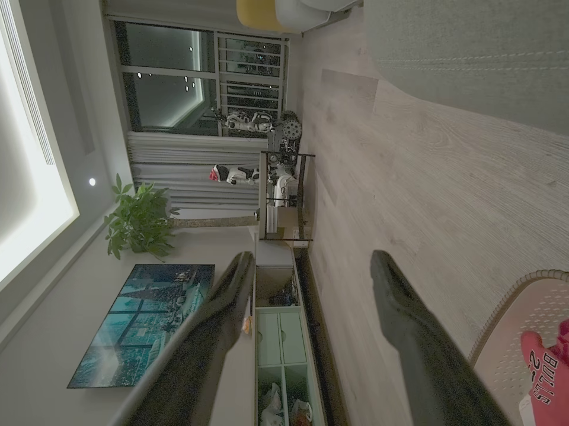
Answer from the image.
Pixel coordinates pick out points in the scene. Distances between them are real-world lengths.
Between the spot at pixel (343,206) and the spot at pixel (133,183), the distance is 11 feet.
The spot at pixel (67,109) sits 11 feet from the camera.
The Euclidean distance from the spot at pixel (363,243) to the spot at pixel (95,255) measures 10 feet.
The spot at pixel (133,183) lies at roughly 13 feet from the camera.
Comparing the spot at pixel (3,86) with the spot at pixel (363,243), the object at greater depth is the spot at pixel (3,86).
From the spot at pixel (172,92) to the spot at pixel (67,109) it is 4 feet.
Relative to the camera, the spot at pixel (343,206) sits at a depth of 5 feet.
